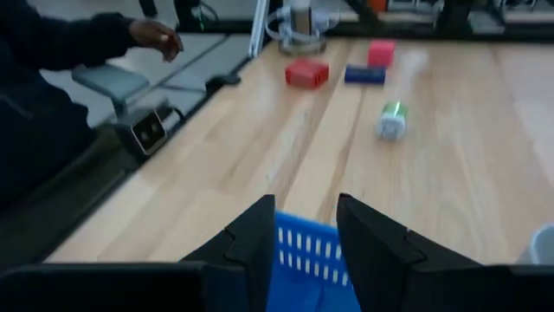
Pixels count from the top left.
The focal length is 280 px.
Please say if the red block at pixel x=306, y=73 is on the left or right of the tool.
right
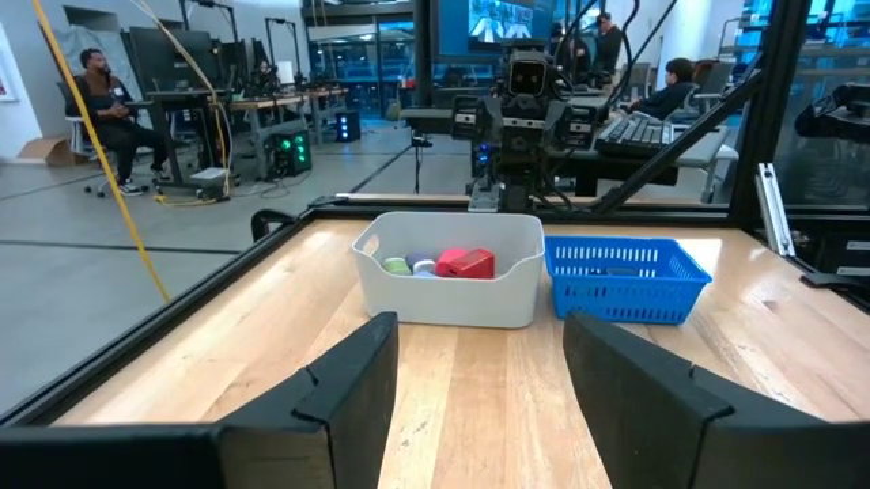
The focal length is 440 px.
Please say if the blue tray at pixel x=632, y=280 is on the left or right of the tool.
right
